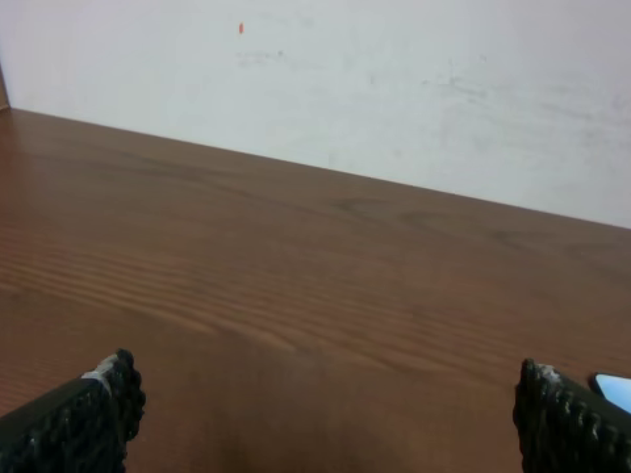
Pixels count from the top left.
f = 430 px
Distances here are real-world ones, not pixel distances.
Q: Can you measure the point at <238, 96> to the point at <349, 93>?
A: 15.1 centimetres.
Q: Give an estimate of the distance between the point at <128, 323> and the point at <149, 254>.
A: 9.0 centimetres.
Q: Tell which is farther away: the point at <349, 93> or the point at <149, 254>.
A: The point at <349, 93>.
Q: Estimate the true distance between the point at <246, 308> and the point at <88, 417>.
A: 27.1 centimetres.
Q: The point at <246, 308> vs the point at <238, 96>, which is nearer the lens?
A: The point at <246, 308>.
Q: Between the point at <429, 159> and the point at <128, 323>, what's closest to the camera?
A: The point at <128, 323>.
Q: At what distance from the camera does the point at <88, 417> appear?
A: 8.3 centimetres.
